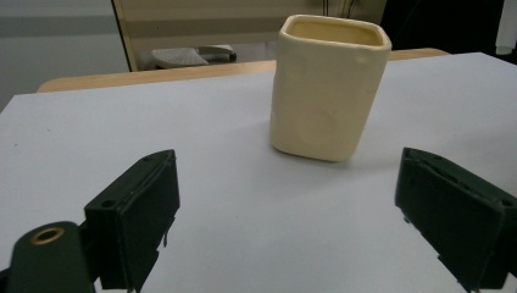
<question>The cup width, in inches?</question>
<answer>3.1 in</answer>
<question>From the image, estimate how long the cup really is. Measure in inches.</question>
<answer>5.1 in</answer>
